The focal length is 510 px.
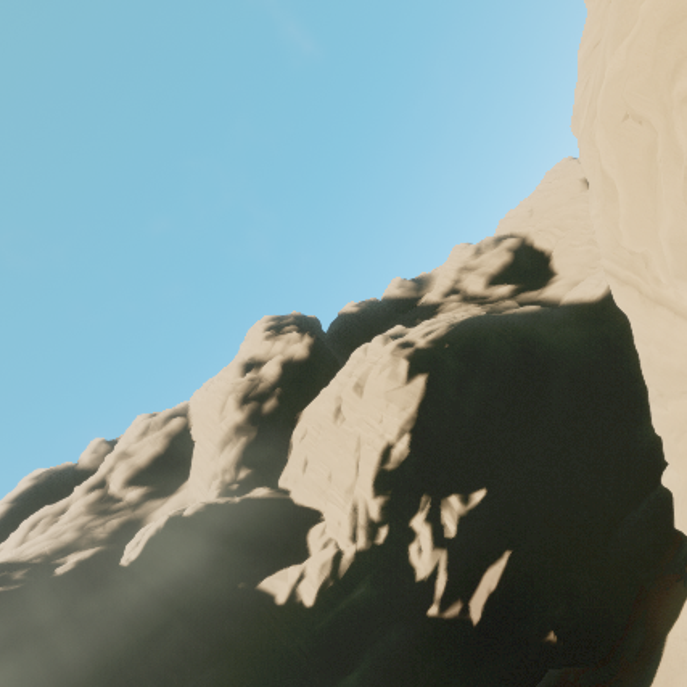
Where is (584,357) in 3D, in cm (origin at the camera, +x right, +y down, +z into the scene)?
(2949, 209, 6088)

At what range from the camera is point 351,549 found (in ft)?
166

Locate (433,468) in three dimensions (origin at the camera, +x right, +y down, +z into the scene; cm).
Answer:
(921, 1298, 5041)

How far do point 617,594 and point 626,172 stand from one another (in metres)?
38.8

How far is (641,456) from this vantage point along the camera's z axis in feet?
159

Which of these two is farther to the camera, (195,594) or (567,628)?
(195,594)

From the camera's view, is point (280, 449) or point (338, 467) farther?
point (280, 449)

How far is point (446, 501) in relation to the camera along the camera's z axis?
1921 inches

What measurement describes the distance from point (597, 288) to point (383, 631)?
167 ft

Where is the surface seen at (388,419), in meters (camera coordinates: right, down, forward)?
(4.89, 8.34, 53.72)

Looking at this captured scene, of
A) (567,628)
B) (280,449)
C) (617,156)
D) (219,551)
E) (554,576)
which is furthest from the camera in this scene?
(280,449)

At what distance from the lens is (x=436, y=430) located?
173 feet

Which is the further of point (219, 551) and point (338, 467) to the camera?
point (219, 551)

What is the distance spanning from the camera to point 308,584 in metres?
49.5

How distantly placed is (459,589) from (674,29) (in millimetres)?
43278

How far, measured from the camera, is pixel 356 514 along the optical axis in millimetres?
51797

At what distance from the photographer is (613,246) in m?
24.8

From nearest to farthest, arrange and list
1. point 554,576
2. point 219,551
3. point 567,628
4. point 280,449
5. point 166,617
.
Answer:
point 567,628 < point 554,576 < point 166,617 < point 219,551 < point 280,449

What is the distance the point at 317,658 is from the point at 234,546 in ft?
62.8

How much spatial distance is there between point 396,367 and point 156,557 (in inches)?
1431

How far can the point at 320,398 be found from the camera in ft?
220

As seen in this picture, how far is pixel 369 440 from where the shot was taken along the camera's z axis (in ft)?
175

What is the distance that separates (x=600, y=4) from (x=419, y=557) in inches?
1714
